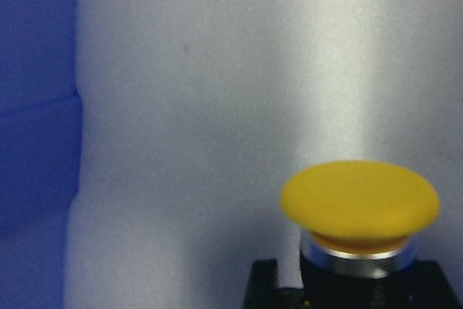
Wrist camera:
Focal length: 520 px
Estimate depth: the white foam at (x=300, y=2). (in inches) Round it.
about 7 in
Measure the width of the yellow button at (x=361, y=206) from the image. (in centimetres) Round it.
about 4 cm
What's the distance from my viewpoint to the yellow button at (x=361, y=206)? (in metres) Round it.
about 0.14 m
